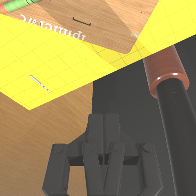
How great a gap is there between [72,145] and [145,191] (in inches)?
1.63

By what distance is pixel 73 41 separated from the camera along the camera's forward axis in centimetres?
36.6

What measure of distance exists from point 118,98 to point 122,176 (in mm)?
321

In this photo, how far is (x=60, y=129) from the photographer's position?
197.4cm

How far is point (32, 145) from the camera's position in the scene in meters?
2.252

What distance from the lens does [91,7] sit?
1.036ft

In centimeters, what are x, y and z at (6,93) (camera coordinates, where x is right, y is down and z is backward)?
(-22.5, -1.1, -48.3)

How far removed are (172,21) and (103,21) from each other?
12.3 cm

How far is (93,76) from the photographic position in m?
0.432

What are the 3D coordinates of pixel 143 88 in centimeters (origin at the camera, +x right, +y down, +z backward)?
(18.4, -3.7, -76.0)

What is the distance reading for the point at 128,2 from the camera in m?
0.306

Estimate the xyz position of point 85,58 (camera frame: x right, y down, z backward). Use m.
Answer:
(-0.026, -0.082, -0.396)

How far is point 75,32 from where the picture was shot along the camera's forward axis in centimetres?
35.0

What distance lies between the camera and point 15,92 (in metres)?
0.479

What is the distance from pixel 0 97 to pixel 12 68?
4.369 feet

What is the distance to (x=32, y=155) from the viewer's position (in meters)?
2.454

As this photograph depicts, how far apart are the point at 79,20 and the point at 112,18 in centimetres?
5.8
